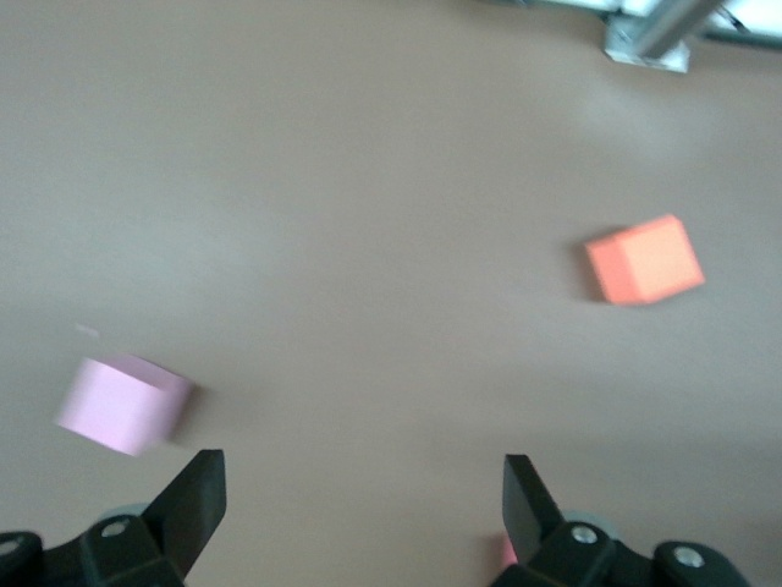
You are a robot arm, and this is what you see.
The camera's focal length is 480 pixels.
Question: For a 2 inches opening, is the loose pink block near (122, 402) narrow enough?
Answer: no

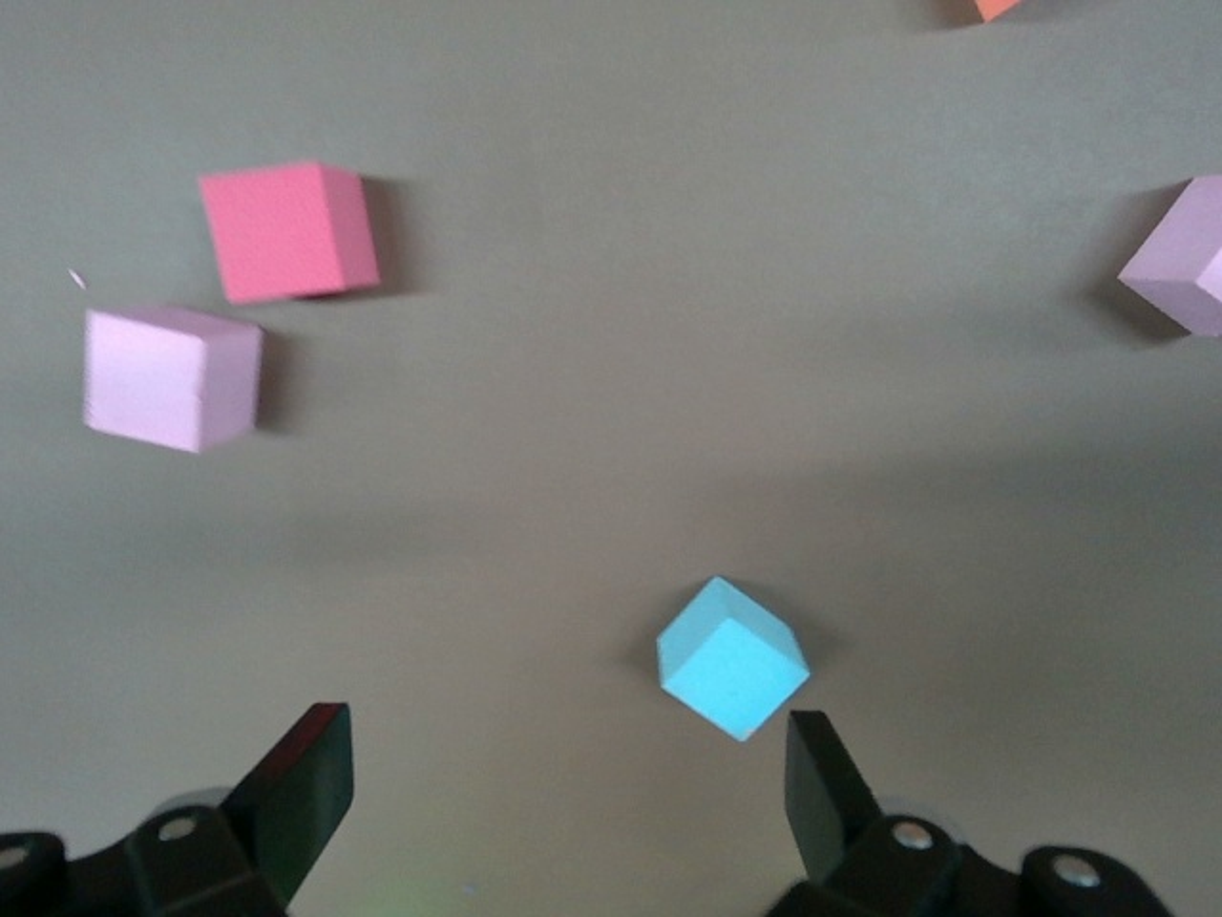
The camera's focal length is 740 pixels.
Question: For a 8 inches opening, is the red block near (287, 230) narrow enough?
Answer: yes

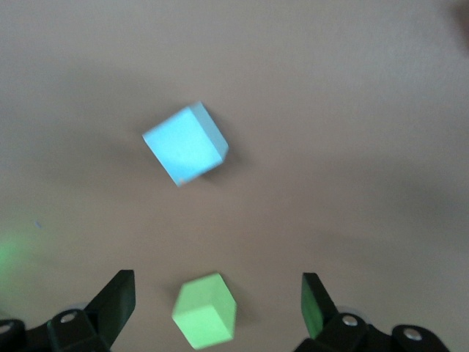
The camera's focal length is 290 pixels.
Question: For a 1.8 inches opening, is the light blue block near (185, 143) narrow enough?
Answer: no

